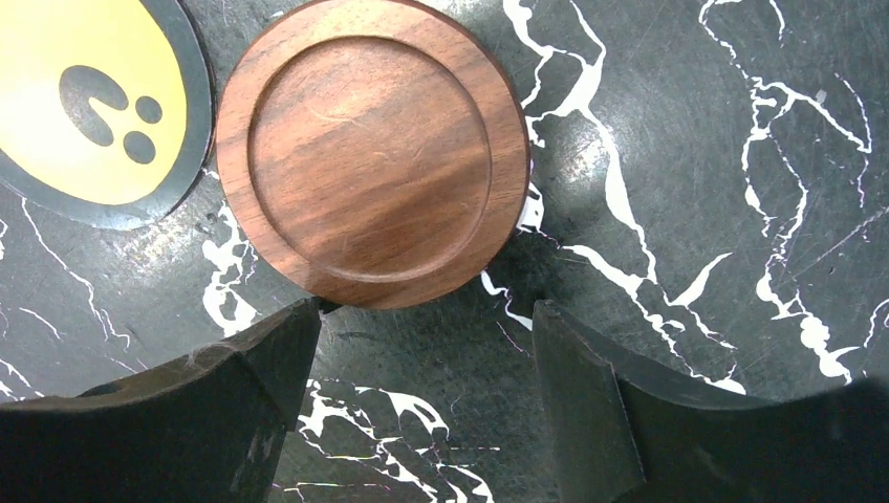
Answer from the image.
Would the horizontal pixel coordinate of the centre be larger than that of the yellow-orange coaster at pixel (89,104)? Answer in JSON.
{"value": "yes"}

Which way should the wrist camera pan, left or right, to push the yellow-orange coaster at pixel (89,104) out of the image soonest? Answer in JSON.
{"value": "right"}

